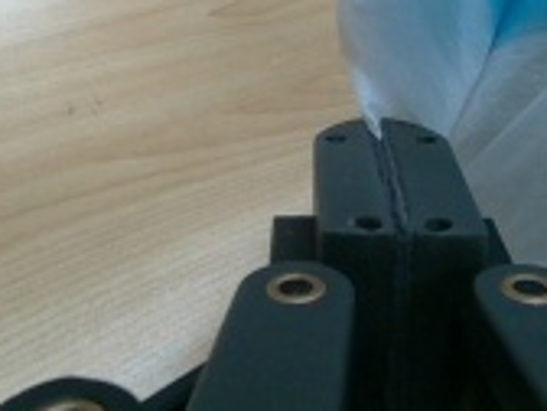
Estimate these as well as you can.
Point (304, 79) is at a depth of 30.9 cm.
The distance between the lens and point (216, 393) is 6.2 cm.
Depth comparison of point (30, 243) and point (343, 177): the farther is point (30, 243).
